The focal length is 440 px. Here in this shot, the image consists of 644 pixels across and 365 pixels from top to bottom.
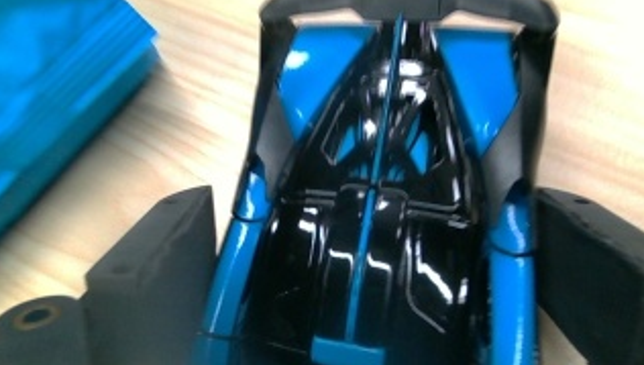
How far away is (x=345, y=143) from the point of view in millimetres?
85

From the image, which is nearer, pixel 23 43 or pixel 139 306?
pixel 139 306

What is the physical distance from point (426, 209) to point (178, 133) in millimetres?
89

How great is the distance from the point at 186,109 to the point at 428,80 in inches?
3.34

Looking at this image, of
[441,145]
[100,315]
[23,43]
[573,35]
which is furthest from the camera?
[573,35]

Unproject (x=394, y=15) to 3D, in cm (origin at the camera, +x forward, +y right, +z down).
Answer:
(9.0, 1.5, -3.4)

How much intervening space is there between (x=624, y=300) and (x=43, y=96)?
127mm

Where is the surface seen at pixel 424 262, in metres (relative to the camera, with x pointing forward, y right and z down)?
(0.074, 0.017, 0.013)

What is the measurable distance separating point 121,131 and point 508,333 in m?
0.124

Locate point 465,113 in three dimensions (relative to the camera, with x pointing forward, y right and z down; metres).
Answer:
(0.082, 0.027, -0.013)

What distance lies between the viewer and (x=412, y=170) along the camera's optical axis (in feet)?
0.264

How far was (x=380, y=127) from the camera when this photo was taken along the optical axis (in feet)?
0.276

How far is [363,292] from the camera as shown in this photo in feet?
0.241

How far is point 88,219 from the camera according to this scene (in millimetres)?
127

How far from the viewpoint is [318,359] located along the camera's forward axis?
73 mm

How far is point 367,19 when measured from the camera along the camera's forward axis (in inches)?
3.58

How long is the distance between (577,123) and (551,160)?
0.014 m

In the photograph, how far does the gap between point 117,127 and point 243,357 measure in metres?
0.096

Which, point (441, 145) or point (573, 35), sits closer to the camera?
point (441, 145)

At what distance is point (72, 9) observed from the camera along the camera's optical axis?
4.20 inches

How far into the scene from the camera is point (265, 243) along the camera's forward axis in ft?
0.268

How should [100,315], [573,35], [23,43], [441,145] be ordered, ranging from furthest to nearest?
[573,35] → [23,43] → [441,145] → [100,315]
